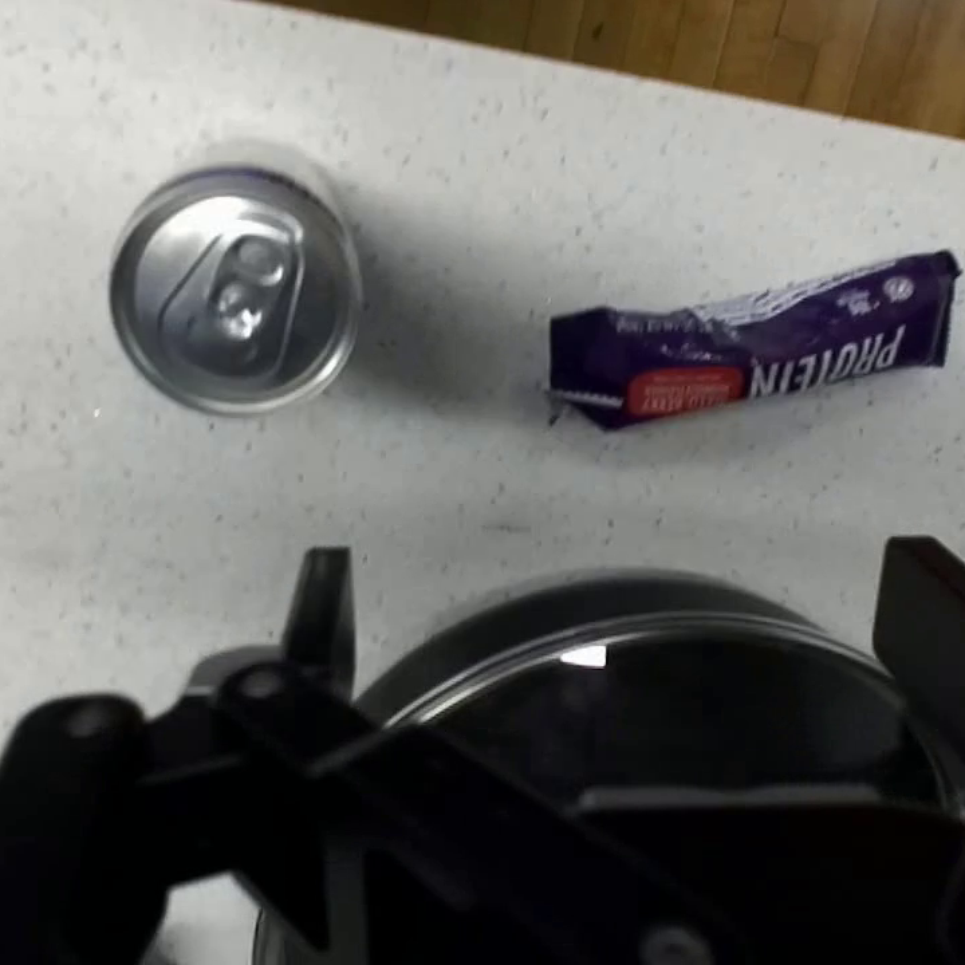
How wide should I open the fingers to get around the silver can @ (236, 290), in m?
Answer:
0.055
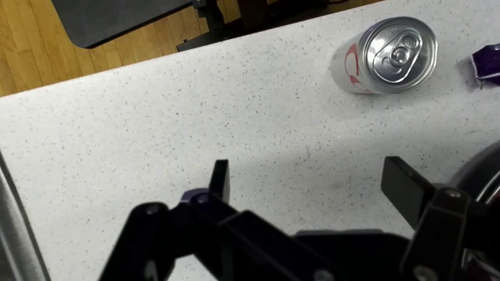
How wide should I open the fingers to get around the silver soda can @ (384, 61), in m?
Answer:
0.053
